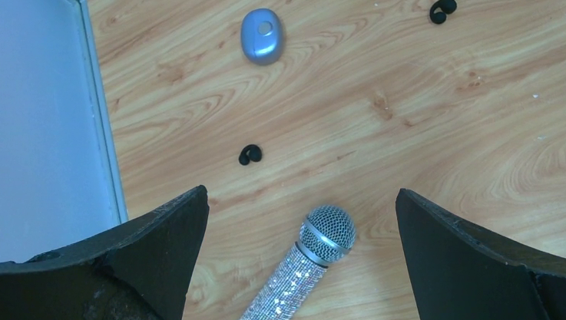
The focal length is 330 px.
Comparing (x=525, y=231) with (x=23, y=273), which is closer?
(x=23, y=273)

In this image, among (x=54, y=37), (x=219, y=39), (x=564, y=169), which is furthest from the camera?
(x=54, y=37)

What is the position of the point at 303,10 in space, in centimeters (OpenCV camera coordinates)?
(2.4, -17.4, 38.2)

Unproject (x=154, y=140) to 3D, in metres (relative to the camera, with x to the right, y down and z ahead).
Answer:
(-0.157, -0.025, 0.418)

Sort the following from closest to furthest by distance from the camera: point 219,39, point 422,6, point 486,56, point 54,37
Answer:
point 486,56 < point 422,6 < point 219,39 < point 54,37

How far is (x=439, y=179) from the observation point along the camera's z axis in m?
0.31

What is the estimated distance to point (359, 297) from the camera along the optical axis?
31.1cm

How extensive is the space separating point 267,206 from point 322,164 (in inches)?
2.89

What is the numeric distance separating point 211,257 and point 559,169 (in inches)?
13.69

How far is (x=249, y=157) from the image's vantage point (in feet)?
1.20

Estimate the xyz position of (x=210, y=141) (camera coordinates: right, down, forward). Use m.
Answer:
(-0.083, -0.021, 0.392)

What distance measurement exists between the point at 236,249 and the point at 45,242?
20.9 centimetres

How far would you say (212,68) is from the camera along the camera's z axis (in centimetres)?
40.9

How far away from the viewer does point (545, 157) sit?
0.28 m

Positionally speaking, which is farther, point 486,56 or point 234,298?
point 234,298

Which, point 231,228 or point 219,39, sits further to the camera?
point 219,39

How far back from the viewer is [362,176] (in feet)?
1.08

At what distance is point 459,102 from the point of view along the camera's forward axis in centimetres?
31.1

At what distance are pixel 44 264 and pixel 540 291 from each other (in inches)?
3.73

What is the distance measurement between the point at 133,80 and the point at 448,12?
0.39 metres

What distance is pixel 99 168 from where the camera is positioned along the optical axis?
1.554ft

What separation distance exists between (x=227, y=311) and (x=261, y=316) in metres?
0.07

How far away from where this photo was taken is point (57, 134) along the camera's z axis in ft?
1.44
